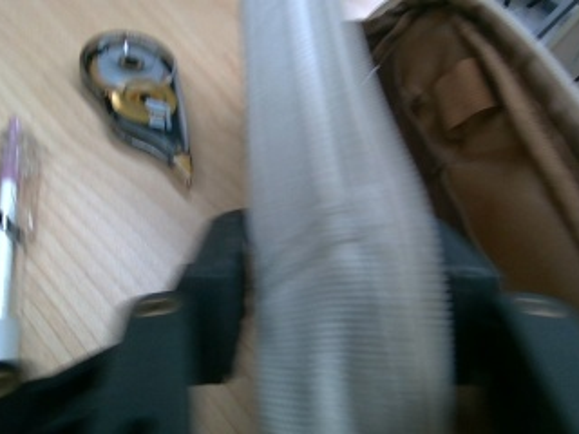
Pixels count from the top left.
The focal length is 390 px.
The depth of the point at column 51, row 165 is 174 mm.
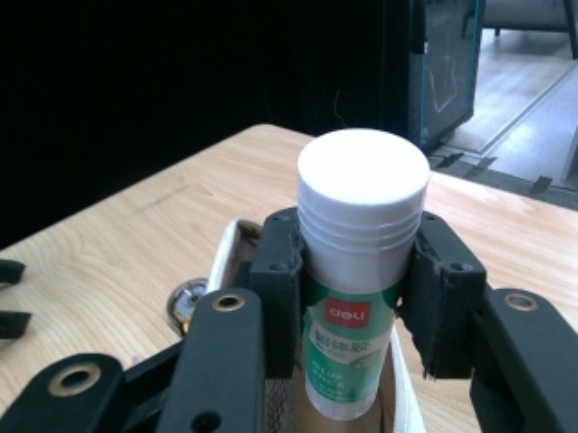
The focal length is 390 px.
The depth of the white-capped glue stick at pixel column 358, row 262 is 80 mm.
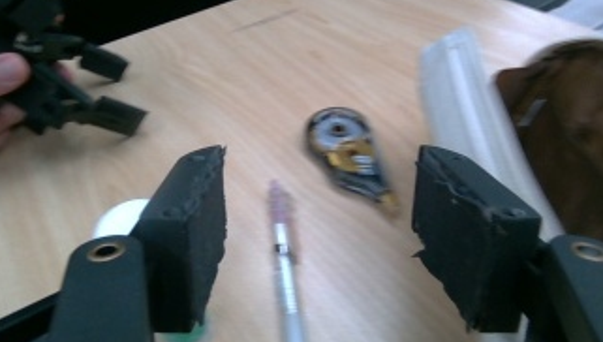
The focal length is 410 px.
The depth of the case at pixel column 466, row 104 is 170 mm.
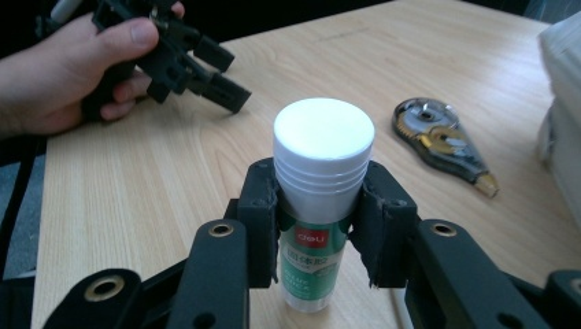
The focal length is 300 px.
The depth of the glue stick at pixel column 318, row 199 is 79 mm.
